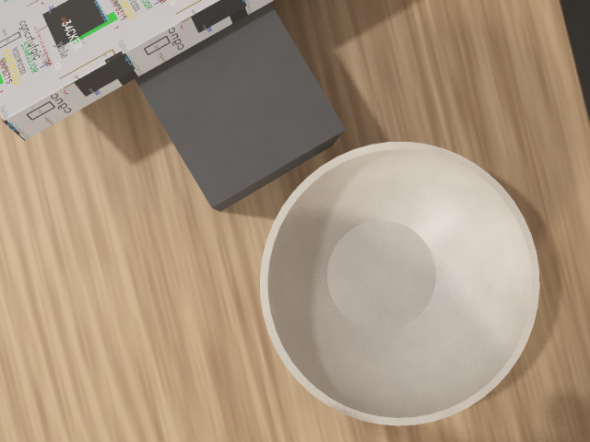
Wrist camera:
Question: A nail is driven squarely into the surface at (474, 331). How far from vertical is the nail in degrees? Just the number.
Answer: 49

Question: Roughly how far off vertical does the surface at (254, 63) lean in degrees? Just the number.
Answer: 90

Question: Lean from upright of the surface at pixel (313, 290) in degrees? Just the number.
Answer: 52

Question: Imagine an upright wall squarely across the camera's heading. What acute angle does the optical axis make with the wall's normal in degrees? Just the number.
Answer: 86

